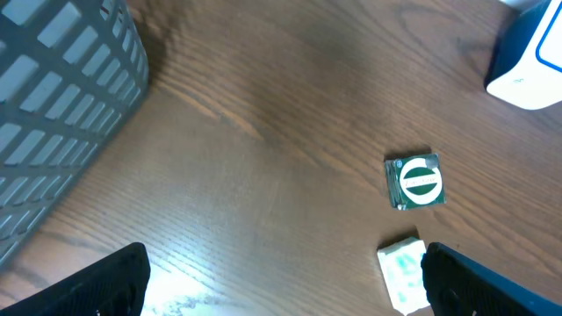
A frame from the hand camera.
the move, not forward, that aims the claw at the grey slatted basket @ (75, 61)? No need to be exact.
5 in to the left, then 2 in up
Approach-axis distance from fingertips to the grey slatted basket @ (75, 61), please. No need to be exact.
4 in
